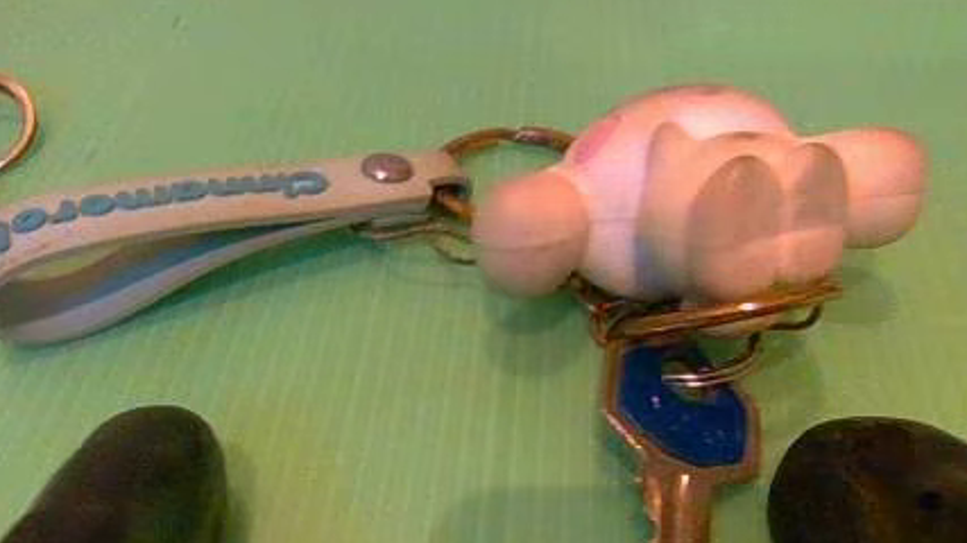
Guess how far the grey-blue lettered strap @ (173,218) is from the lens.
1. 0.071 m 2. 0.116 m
2
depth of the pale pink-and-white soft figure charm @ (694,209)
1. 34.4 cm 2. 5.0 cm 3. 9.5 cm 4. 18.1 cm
3
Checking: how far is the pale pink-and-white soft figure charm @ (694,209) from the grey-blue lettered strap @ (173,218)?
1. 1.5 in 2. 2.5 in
2
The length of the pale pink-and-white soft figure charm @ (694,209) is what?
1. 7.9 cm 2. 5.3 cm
2
